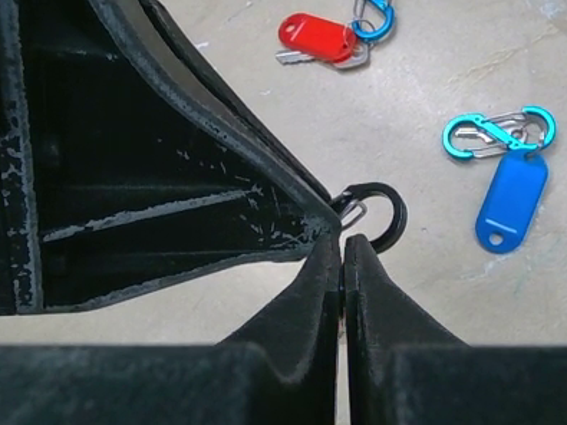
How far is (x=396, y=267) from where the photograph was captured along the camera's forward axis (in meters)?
0.26

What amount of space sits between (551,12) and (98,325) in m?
0.28

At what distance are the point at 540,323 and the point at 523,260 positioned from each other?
28 millimetres

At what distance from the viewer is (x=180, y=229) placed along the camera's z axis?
0.14 metres

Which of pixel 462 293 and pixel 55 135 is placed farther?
pixel 462 293

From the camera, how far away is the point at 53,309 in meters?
0.13

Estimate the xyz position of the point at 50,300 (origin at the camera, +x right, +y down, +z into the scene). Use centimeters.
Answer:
(-5.1, 1.9, 13.2)

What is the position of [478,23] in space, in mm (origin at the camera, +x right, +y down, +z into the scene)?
(100, -97, 277)

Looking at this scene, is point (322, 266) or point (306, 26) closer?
point (322, 266)

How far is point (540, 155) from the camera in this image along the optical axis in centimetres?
24.2

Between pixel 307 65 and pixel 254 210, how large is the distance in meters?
0.18

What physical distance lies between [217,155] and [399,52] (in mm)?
186

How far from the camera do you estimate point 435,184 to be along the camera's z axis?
26.3cm

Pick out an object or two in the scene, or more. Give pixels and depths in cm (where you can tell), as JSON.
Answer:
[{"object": "red-tagged key", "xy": [316, 39], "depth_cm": 30.2}, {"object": "black ring", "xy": [383, 213]}]

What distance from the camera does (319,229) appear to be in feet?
0.52

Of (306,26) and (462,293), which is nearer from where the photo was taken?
(462,293)

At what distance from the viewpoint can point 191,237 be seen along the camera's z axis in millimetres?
147

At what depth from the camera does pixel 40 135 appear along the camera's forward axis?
4.46 inches
